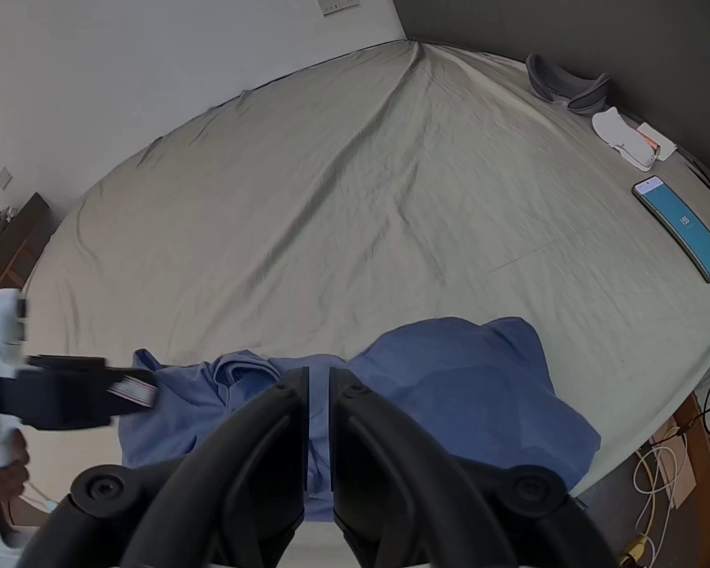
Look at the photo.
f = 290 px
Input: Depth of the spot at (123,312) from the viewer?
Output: Around 38.1cm.
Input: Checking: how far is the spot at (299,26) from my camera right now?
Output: Around 91.5cm.
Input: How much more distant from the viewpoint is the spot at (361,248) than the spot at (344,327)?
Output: Around 5.1cm.
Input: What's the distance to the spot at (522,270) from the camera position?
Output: Around 25.6cm.
